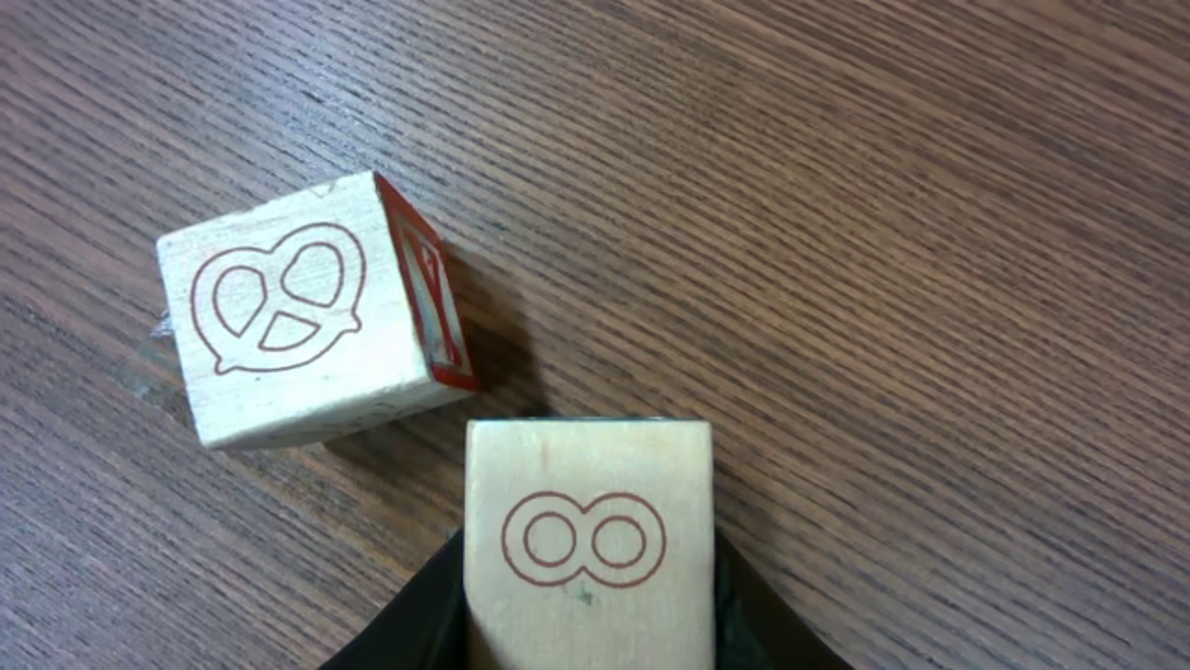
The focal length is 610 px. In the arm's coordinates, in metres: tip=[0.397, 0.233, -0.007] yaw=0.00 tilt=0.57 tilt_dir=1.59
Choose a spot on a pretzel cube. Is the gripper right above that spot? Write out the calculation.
Pretzel cube: pixel (305, 335)
Spot straight below the gripper: (587, 554)
Gap right in the picture ≈ -0.036 m
Gap up in the picture ≈ 0.031 m
Picture right, in the arm's axes = (cos(yaw), sin(yaw)) = (cos(0.00), sin(0.00)) = (1.000, 0.000)
Picture up, in the arm's axes = (-sin(yaw), cos(yaw)) = (0.000, 1.000)
Move = gap right · picture right + gap up · picture up = -0.036 · (1.000, 0.000) + 0.031 · (0.000, 1.000) = (-0.036, 0.031) m
Goal = tip + move = (0.397, 0.233) + (-0.036, 0.031) = (0.361, 0.264) m
Distance to move = √((-0.036)² + 0.031²) = 0.048 m
Lined up (within 0.02 m)? 0.048 ≥ 0.02, so no
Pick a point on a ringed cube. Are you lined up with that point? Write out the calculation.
Ringed cube: pixel (586, 531)
Spot straight below the gripper: (587, 554)
Gap right in the picture ≈ 0.000 m
Gap up in the picture ≈ 0.008 m
Picture right, in the arm's axes = (cos(yaw), sin(yaw)) = (cos(0.00), sin(0.00)) = (1.000, 0.000)
Picture up, in the arm's axes = (-sin(yaw), cos(yaw)) = (0.000, 1.000)
Move = gap right · picture right + gap up · picture up = 0.000 · (1.000, 0.000) + 0.008 · (0.000, 1.000) = (0.000, 0.008) m
Goal = tip + move = (0.397, 0.233) + (0.000, 0.008) = (0.397, 0.241) m
Distance to move = √(0.000² + 0.008²) = 0.008 m
Lined up (within 0.02 m)? 0.008 < 0.02, so yes
